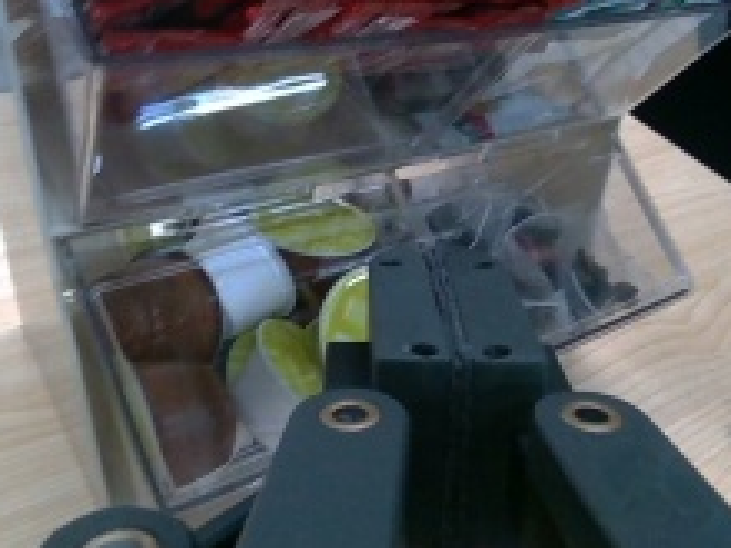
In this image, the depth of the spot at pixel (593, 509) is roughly 0.061m.
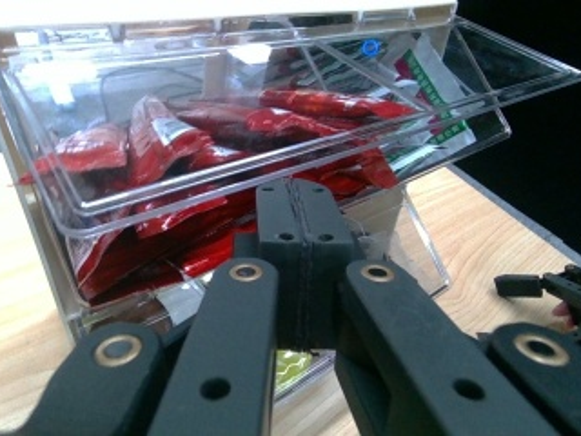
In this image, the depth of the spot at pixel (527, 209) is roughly 1.215m.
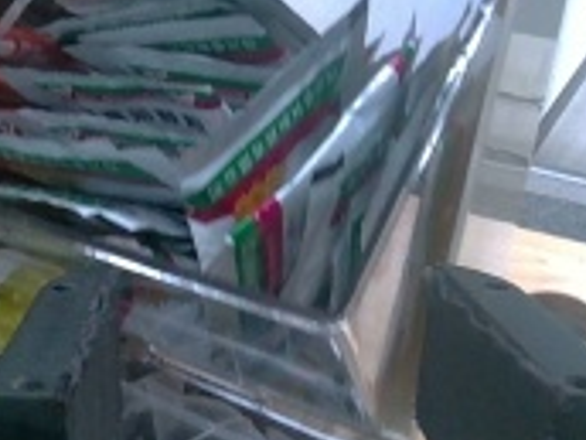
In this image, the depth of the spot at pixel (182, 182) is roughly 0.165m.
